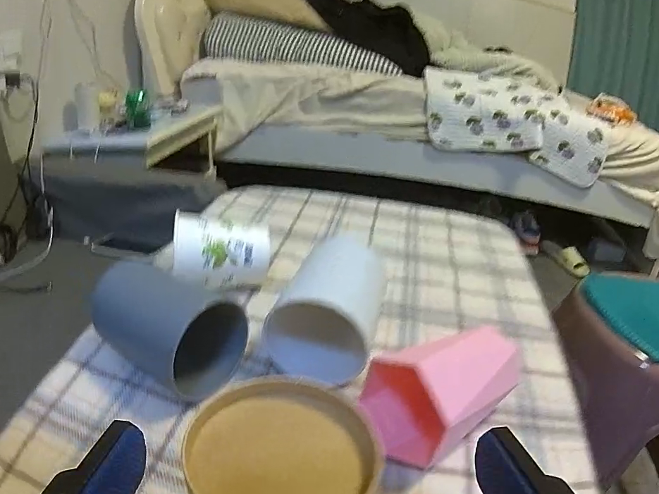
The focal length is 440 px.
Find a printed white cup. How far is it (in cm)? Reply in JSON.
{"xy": [220, 251], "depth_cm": 35.0}
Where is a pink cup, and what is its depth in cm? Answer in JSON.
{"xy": [443, 388], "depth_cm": 21.7}
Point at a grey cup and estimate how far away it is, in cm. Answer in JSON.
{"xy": [170, 325], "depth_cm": 24.5}
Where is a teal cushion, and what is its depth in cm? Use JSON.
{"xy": [657, 354], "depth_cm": 39.5}
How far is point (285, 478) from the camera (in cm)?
14.8
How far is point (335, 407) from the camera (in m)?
0.174
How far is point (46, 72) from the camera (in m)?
0.953
